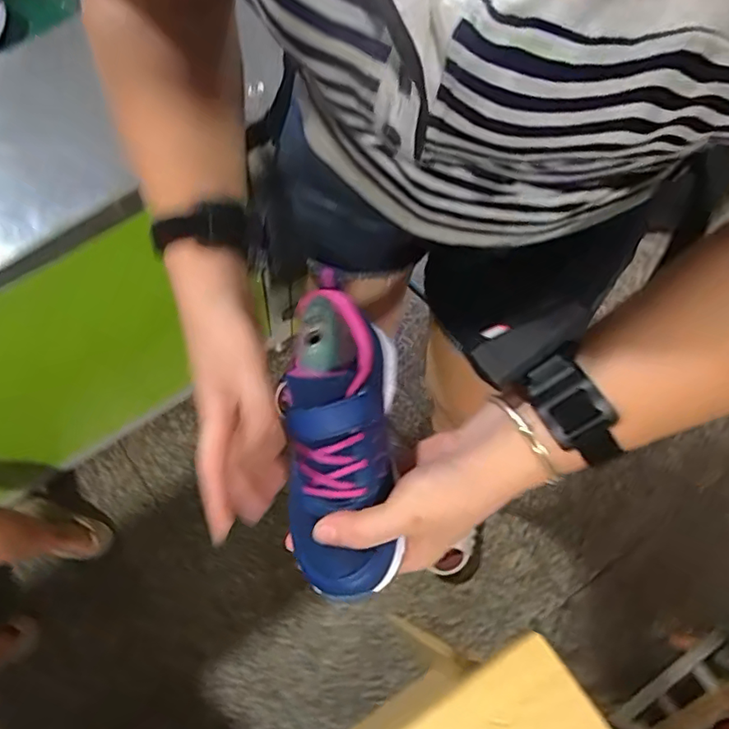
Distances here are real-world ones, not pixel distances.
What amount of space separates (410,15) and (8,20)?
686 millimetres

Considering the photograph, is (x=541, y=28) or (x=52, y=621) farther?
(x=52, y=621)

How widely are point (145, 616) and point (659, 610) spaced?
1.068 metres

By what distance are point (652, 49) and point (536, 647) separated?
39.9 cm

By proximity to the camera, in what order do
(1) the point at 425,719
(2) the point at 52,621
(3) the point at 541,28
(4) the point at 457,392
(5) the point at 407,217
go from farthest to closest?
1. (2) the point at 52,621
2. (4) the point at 457,392
3. (5) the point at 407,217
4. (1) the point at 425,719
5. (3) the point at 541,28

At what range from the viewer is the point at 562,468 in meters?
0.348

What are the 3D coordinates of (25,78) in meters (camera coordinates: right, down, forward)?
(-0.384, -0.316, 0.624)

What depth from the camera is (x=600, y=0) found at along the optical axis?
202 mm

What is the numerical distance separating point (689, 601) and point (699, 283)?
1.104 m

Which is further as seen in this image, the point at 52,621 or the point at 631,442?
the point at 52,621

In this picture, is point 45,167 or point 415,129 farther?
point 45,167

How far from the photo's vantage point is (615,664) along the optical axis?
1.093 m

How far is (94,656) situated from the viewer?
38.96 inches

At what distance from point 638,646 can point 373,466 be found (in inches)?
41.90

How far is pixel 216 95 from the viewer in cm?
38.7

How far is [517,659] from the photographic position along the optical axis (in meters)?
0.430

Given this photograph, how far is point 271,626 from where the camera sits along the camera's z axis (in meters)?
1.091

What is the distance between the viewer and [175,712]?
0.998 m

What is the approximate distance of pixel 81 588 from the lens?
1.025 meters

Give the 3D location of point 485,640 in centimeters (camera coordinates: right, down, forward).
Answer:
(24.7, 58.1, 112.0)

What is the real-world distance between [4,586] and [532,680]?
1139 mm

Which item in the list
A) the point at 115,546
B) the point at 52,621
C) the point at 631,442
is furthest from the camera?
the point at 115,546

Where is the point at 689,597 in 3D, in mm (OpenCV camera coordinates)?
(660, 490, 1167)
